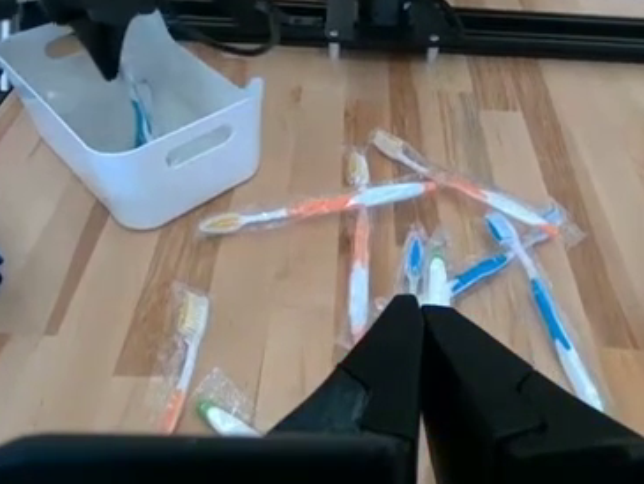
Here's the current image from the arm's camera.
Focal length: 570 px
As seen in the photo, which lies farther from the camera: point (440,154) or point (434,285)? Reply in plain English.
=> Point (440,154) is farther.
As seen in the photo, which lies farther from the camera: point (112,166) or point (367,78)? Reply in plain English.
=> Point (367,78) is farther.
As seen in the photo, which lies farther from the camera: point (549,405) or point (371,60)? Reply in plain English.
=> Point (371,60) is farther.
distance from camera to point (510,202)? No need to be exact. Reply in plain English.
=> The depth is 44 centimeters.
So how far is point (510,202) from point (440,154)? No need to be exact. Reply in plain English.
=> Straight line: 9 centimeters.
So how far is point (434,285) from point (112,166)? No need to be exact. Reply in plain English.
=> My estimate is 23 centimeters.
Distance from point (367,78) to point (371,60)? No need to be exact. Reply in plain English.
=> ~4 centimeters
